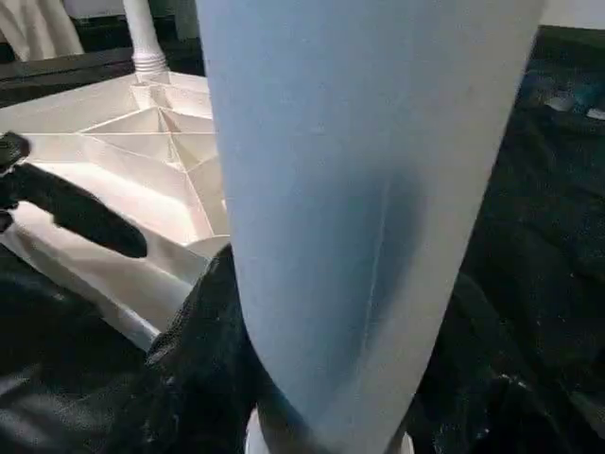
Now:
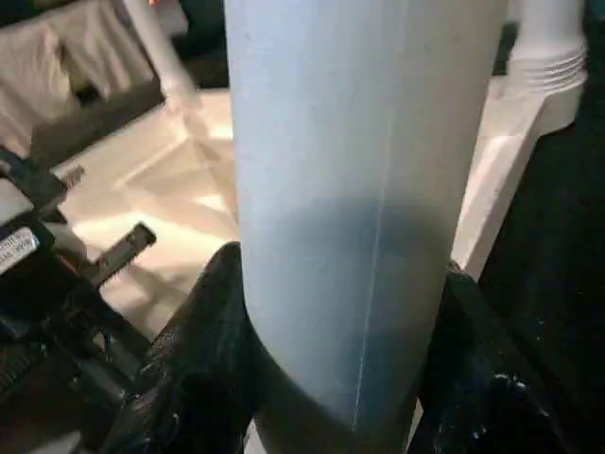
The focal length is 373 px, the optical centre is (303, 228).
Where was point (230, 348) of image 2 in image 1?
on the gripper
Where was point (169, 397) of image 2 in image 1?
on the gripper
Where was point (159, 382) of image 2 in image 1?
on the gripper
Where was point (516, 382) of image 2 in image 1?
on the gripper
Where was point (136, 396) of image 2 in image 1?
on the gripper
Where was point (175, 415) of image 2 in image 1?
on the gripper
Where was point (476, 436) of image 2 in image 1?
on the gripper
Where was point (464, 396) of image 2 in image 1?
on the gripper
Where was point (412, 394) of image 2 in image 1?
on the gripper
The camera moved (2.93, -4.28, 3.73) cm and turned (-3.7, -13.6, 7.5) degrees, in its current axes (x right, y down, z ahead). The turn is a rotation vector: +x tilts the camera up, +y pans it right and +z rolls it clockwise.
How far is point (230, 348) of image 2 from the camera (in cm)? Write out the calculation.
Same point in image 1: it moves with the camera, so can't triangulate
Depth by eye ≈ 6.3 cm
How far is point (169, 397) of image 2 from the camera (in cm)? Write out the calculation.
Same point in image 1: it moves with the camera, so can't triangulate
Depth by eye ≈ 5.2 cm
